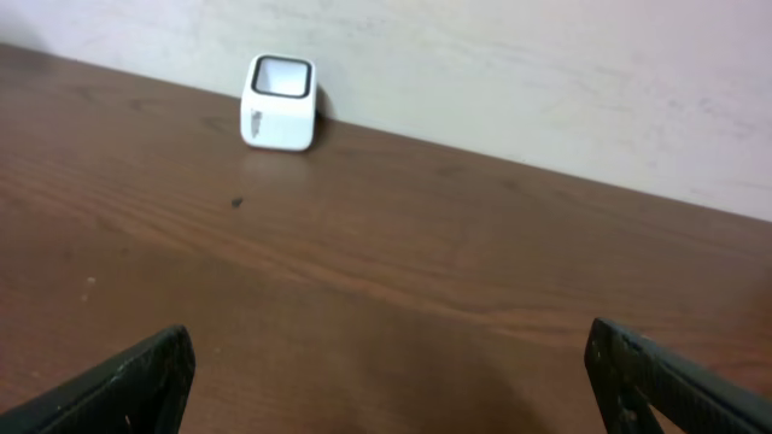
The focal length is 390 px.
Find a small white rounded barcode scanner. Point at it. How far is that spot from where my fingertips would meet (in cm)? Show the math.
Where the fingertips would meet: at (381, 359), depth ≈ 9.5 cm
Small white rounded barcode scanner: at (280, 88), depth ≈ 48.9 cm
Forward = object depth − fingertip depth = 48.9 − 9.5 = 39.4 cm
Right of the fingertips ≈ -12.8 cm
Down from the fingertips ≈ -19.4 cm
Total distance = √(forward² + right² + down²) = √(39.4² + (-12.8)² + (-19.4)²) = 45.7 cm
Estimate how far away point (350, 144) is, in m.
0.539
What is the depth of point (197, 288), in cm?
29.4
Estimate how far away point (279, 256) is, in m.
0.337
